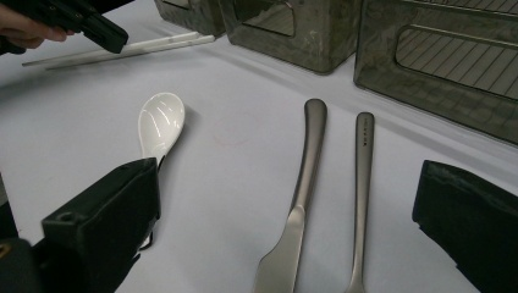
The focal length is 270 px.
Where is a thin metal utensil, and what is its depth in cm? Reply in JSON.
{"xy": [365, 117], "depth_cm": 20.3}
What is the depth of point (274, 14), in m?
0.36
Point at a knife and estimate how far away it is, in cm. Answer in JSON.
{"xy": [275, 277], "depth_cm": 14.0}
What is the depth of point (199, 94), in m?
0.27
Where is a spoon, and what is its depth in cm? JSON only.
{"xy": [163, 112], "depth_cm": 23.0}
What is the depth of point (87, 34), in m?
0.30
